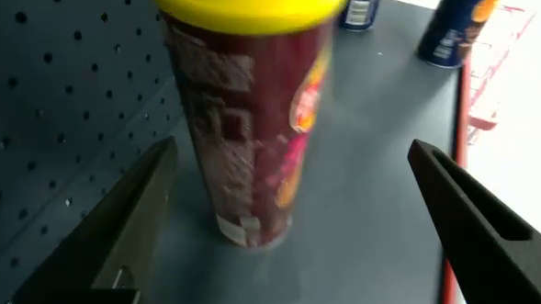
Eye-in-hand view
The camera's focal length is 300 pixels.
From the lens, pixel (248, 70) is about 9.8 cm away.
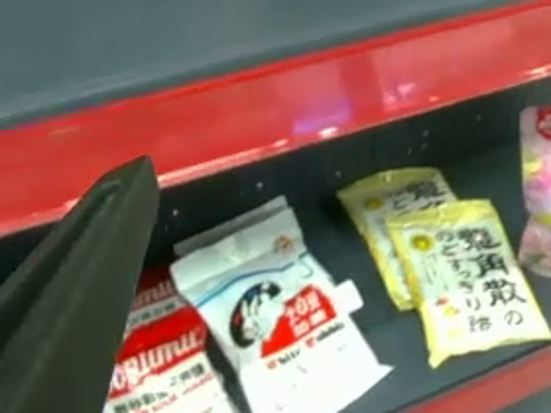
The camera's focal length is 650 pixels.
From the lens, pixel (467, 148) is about 80.0 cm away.
